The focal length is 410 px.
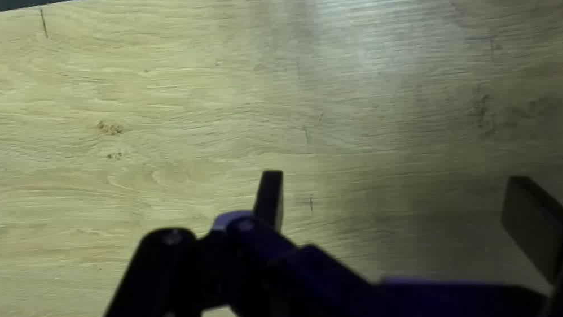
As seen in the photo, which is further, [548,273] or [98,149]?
[98,149]

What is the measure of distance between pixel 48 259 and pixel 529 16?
50.7 centimetres

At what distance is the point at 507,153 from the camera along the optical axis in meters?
0.31

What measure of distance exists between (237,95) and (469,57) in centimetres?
19.0

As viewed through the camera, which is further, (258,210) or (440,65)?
(440,65)

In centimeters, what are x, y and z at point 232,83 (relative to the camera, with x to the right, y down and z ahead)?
(-4.2, -6.4, 35.8)

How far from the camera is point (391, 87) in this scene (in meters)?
0.32

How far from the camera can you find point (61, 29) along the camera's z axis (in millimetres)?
389

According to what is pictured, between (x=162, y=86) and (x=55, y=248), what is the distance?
222mm

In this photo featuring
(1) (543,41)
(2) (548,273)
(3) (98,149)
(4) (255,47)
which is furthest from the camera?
(3) (98,149)

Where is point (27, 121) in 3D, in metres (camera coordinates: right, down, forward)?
(-0.249, -0.037, 0.424)

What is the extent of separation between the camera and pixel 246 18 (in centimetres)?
34.1

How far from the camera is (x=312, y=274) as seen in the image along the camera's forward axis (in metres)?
0.09

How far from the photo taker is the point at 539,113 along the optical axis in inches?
11.81

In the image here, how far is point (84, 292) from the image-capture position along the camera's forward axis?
46.1 centimetres

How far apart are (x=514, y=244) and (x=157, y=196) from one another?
1.053 feet

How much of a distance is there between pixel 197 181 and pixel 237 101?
8.6 cm

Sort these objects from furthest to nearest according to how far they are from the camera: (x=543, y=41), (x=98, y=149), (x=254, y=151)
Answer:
1. (x=98, y=149)
2. (x=254, y=151)
3. (x=543, y=41)

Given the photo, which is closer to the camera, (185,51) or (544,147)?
(544,147)

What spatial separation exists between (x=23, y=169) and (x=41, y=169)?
22 millimetres

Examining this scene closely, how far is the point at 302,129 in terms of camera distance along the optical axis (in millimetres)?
352

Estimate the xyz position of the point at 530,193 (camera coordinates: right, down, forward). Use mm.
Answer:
(85, 12, 137)

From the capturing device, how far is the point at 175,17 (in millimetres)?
357
